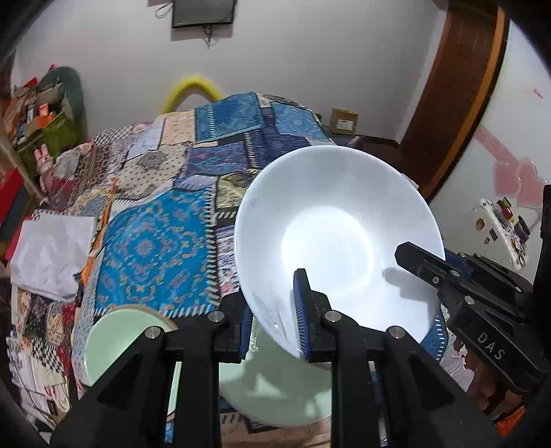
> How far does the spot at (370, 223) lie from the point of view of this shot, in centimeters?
15.6 cm
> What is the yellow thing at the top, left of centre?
A yellow arch shape
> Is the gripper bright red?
No, it's black.
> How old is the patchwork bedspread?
I can't tell its age from the photo.
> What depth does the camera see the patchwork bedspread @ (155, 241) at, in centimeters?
32.9 cm
